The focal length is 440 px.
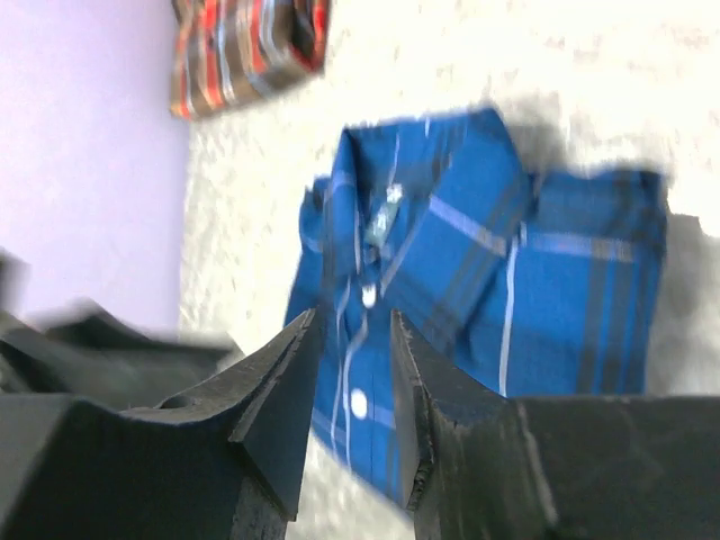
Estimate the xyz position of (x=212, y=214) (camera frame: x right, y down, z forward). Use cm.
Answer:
(-21.2, -7.2, 59.6)

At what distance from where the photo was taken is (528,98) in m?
0.25

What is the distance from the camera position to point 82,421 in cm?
3.7

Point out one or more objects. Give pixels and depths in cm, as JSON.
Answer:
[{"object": "red-orange shirt", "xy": [248, 51], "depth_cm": 42.6}, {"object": "blue shirt", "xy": [529, 270], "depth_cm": 20.6}]

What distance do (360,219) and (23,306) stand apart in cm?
55.2

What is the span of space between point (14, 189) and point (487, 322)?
0.62 meters

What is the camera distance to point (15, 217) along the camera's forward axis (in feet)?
1.85

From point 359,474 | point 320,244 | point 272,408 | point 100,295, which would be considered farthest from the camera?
point 100,295

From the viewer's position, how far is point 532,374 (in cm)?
20.7

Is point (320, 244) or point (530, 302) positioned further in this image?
point (320, 244)

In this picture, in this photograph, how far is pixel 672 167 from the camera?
197mm

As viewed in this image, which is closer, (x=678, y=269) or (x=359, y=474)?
(x=678, y=269)

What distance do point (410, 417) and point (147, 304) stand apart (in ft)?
2.29

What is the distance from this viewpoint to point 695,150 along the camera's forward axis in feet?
0.62

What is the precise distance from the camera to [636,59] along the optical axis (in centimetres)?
20.7

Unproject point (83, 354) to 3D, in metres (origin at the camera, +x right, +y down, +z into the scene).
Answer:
(-0.160, 0.049, 0.245)

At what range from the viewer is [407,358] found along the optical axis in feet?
0.33

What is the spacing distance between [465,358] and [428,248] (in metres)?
0.06
